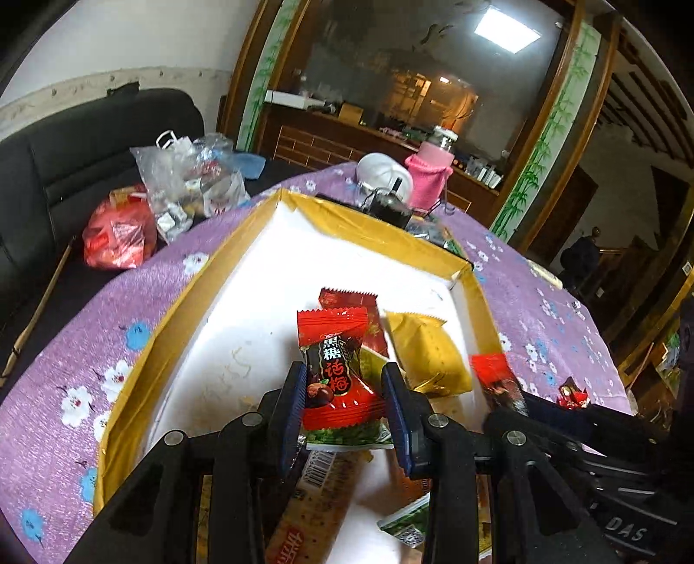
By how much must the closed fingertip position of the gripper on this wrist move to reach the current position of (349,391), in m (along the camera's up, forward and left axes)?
(-0.005, -0.020, -0.003)

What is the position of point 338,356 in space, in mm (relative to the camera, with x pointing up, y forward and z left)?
(-26, 117, 2)

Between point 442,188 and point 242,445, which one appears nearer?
point 242,445

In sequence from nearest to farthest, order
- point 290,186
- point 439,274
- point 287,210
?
point 287,210, point 439,274, point 290,186

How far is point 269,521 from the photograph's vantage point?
0.272ft

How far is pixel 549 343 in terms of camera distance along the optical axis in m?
0.332

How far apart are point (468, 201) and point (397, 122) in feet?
1.786

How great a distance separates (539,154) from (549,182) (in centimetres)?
15.1

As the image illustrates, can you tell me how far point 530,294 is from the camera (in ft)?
1.424

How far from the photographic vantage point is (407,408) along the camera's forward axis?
8.4cm

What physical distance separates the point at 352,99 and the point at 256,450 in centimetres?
148.6

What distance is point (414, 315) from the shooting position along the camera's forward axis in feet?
0.680

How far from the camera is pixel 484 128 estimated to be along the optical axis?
3.203 ft

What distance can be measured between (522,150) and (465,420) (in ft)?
4.117

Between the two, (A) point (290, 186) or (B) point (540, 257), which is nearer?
(A) point (290, 186)

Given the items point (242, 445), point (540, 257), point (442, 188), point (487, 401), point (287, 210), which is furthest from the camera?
point (540, 257)

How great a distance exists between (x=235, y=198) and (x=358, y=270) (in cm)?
73.5

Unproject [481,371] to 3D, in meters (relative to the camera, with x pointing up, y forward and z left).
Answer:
(-0.038, 0.124, -0.074)

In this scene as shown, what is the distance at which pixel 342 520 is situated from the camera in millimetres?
96

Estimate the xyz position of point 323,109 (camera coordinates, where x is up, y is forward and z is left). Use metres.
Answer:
(0.933, 1.067, 0.095)

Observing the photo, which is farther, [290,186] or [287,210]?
[290,186]

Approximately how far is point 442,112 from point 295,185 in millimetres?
1149

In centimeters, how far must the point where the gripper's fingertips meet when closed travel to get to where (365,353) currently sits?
1.5

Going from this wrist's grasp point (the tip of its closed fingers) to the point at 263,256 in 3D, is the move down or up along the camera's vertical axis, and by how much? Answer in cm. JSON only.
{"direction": "up", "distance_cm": 7.3}

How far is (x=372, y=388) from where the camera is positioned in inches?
4.45

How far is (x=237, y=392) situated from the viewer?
0.459 ft

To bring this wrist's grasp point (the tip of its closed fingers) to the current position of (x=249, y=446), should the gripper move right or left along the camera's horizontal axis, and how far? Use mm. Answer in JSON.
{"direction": "left", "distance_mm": 26}
